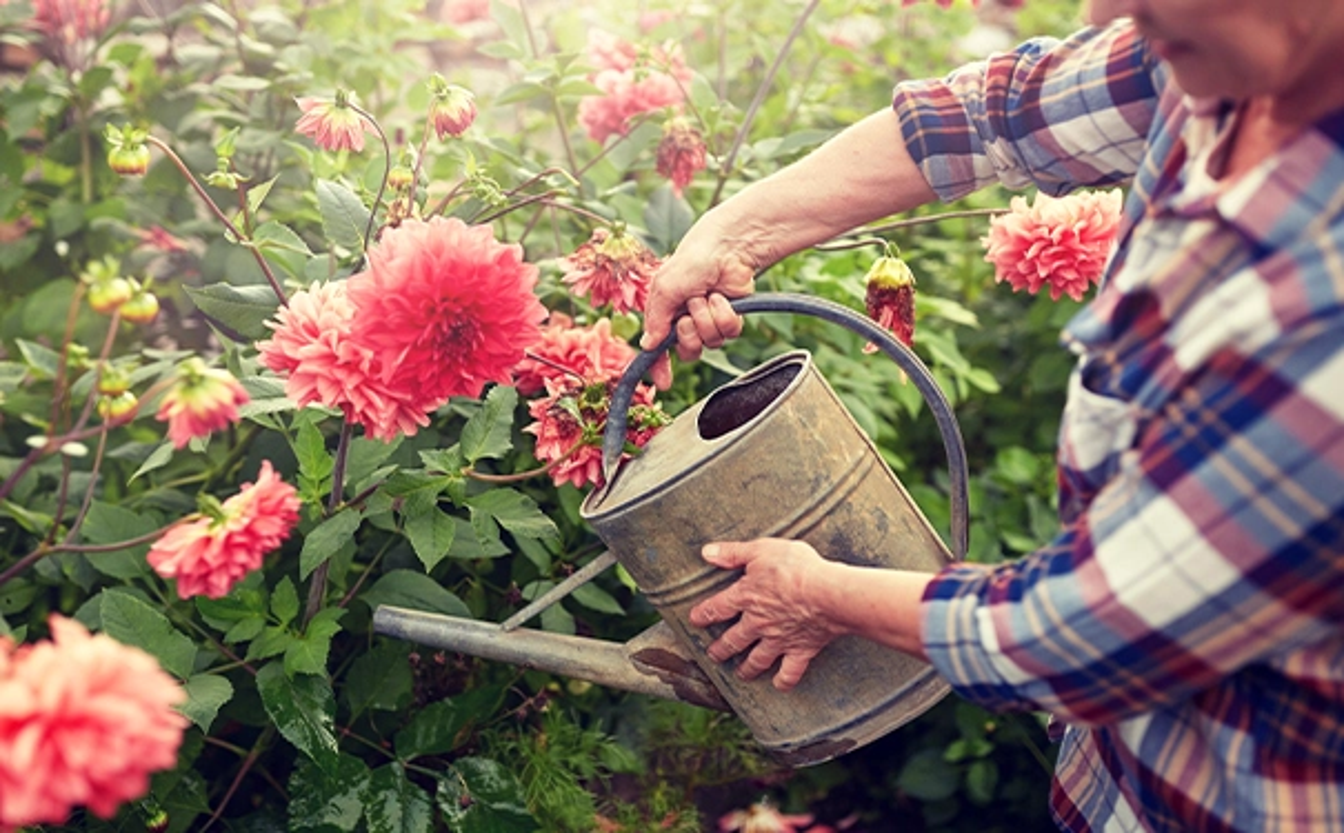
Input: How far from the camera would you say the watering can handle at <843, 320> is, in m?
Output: 1.216 metres
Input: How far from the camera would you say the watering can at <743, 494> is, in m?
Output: 1.173 metres
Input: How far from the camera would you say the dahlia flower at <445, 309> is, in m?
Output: 1.173 metres
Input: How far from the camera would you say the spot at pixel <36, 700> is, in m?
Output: 0.933 metres
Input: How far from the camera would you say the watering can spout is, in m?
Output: 1.281 metres
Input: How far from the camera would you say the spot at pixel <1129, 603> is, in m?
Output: 0.995 metres
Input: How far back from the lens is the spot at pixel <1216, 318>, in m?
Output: 0.956 metres
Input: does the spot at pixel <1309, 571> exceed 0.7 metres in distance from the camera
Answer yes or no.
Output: yes
